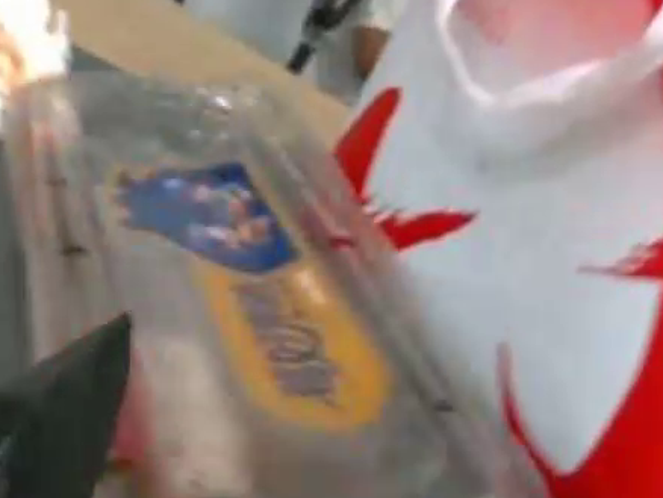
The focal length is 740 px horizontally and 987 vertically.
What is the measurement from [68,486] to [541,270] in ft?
0.753

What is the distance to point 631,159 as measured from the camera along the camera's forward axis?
26.9cm

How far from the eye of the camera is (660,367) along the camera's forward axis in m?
0.266

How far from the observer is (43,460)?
3.71 inches

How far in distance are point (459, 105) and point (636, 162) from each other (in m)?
0.083

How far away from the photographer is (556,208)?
0.290 metres

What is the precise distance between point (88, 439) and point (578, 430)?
226 mm

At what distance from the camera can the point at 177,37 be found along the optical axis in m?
0.608

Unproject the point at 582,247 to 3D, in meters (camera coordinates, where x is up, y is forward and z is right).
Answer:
(0.000, 0.282, 0.096)

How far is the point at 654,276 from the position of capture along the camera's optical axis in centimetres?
26.5

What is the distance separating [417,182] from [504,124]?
2.83 inches

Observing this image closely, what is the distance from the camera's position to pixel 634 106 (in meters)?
0.267

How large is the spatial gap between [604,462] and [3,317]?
21.8cm

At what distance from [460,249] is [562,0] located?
0.284 feet

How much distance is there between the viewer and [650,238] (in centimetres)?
26.6

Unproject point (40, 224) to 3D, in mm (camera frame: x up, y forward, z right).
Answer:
(6, 261, -101)

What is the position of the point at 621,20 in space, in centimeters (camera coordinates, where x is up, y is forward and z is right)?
(6.2, 27.6, 10.7)

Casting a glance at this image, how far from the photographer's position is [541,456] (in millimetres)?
299
